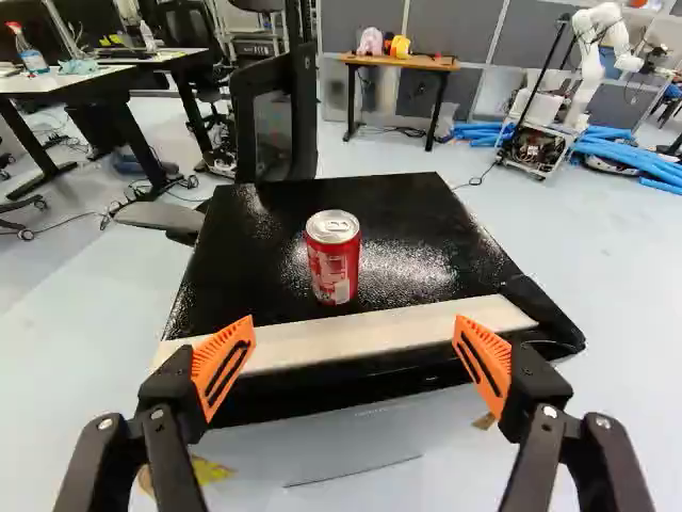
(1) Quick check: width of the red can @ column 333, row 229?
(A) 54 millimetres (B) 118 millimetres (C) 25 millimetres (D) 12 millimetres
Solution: (A) 54 millimetres
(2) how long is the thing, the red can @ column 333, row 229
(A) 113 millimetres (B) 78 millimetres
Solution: (A) 113 millimetres
